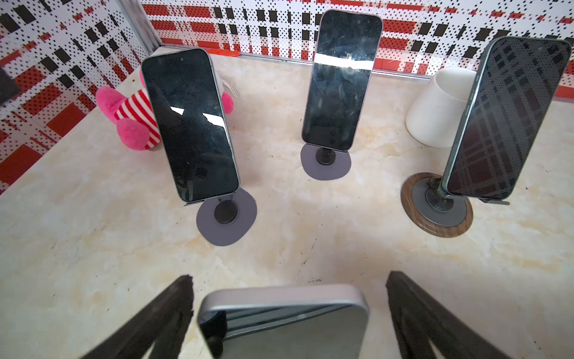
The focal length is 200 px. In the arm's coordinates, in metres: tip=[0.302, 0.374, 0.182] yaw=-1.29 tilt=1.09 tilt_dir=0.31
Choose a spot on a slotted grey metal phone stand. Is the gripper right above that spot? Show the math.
Slotted grey metal phone stand: pixel (228, 213)
Spot straight below the gripper: (288, 290)
Error right in the picture: about -0.096 m
Error up in the picture: about 0.113 m
Picture right, in the arm's axes = (cos(yaw), sin(yaw)) = (cos(-1.29), sin(-1.29)) = (0.277, -0.961)
Picture up, in the arm's axes = (-sin(yaw), cos(yaw)) = (0.961, 0.277)
Move = error right * picture right + error up * picture up = -0.096 * (0.277, -0.961) + 0.113 * (0.961, 0.277) = (0.082, 0.124) m
Goal = tip + move = (0.302, 0.374) + (0.082, 0.124) = (0.384, 0.498) m
Distance to move = sqrt(0.082^2 + 0.124^2) = 0.149 m
Lined up (within 0.02 m)? 0.149 >= 0.02, so no
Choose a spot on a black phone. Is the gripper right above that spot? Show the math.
Black phone: pixel (523, 64)
Spot straight below the gripper: (288, 290)
Error right in the picture: about 0.218 m
Error up in the picture: about 0.169 m
Picture right, in the arm's axes = (cos(yaw), sin(yaw)) = (cos(-1.29), sin(-1.29)) = (0.277, -0.961)
Picture up, in the arm's axes = (-sin(yaw), cos(yaw)) = (0.961, 0.277)
Move = error right * picture right + error up * picture up = 0.218 * (0.277, -0.961) + 0.169 * (0.961, 0.277) = (0.223, -0.163) m
Goal = tip + move = (0.302, 0.374) + (0.223, -0.163) = (0.525, 0.211) m
Distance to move = sqrt(0.223^2 + (-0.163)^2) = 0.276 m
Lined up (within 0.02 m)? 0.276 >= 0.02, so no
